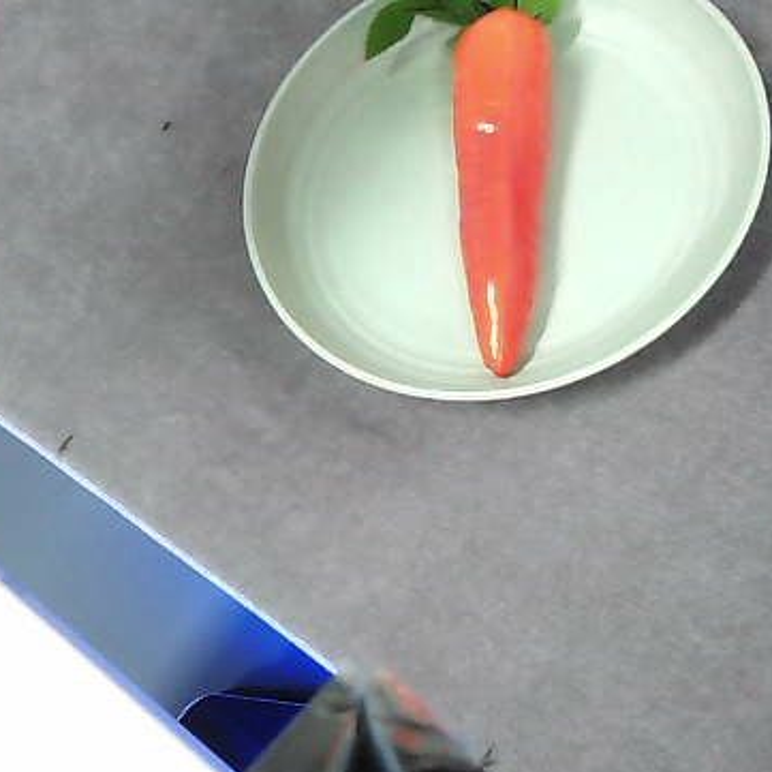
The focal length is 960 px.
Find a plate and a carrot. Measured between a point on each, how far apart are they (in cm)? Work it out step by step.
Plate: at (657, 105), depth ≈ 37.5 cm
Carrot: at (501, 69), depth ≈ 35.7 cm
Difference in the image plane ≈ 6.3 cm
Depth difference = 37.5 − 35.7 = 1.8 cm
Straight-line distance = √(difference in the image plane² + depth difference²) = √(6.3² + 1.8²) = 6.6 cm
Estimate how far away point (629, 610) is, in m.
0.327
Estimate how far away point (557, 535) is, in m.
0.341
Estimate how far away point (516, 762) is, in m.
0.322
